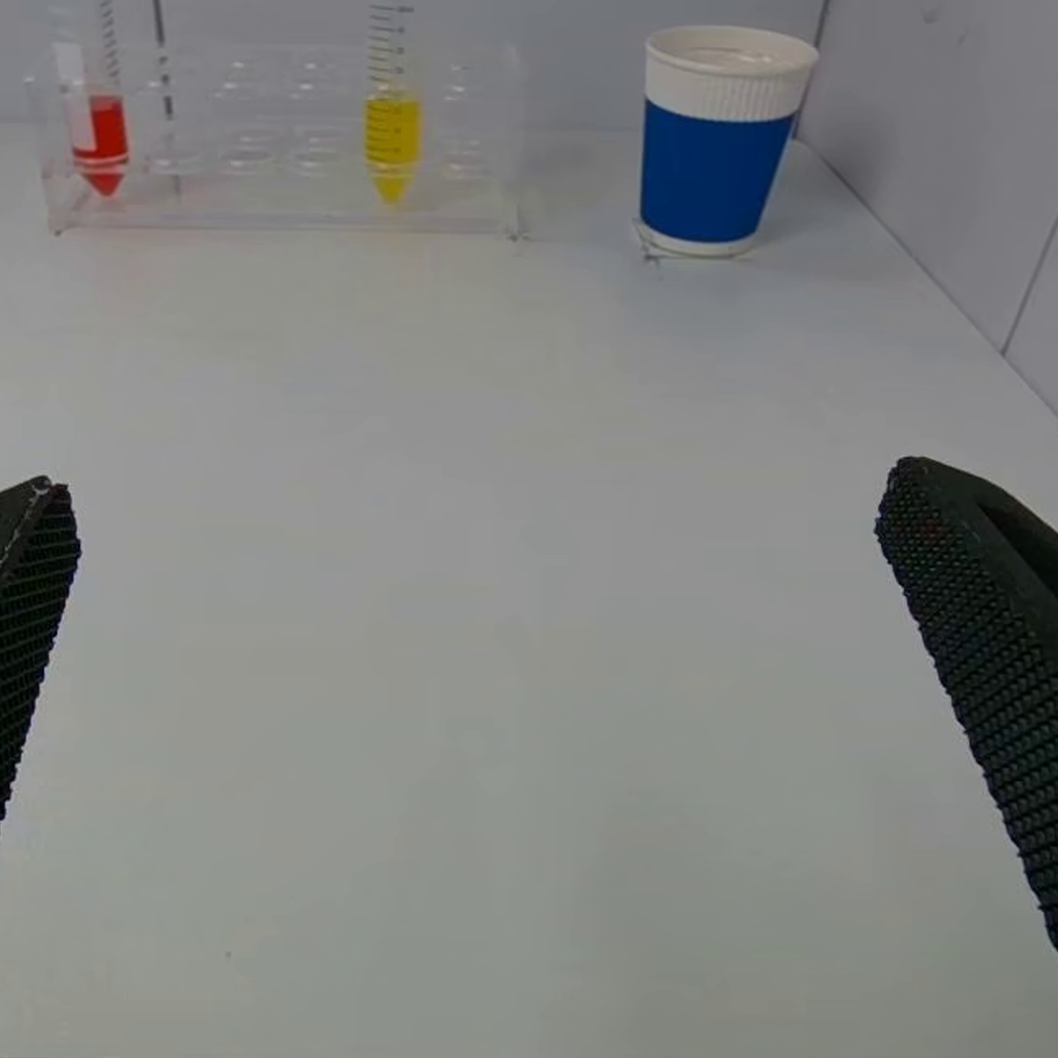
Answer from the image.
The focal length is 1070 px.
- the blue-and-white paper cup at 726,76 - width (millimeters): 64
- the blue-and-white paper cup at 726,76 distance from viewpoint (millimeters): 461
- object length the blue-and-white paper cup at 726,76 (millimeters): 110
